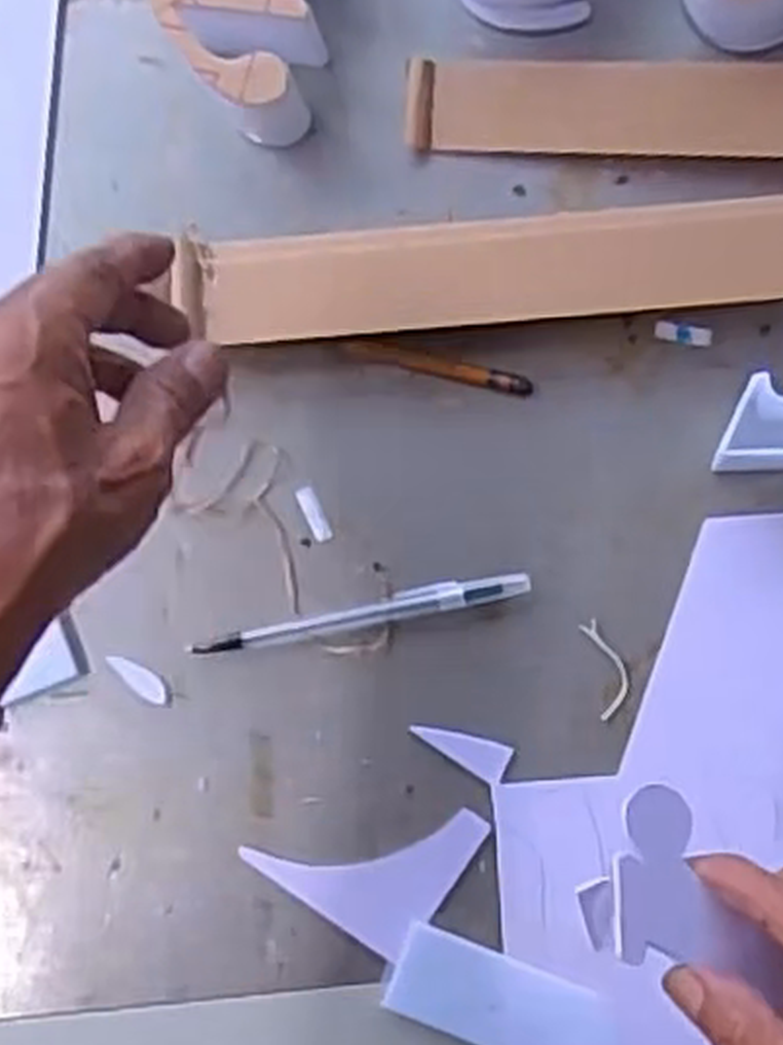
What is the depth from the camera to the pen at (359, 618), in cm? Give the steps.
Edge pixels: (191, 653), (529, 580)
Physical size parallel to the image plane: about 15.1 cm
Apparent size = sqrt((529 - 191)^2 + (653 - 580)^2) = 346 px
Focal length: about 1240 px
Distance = focal length * physical size / apparent size = 1240 * 15.1 / 346 = 54.1 cm
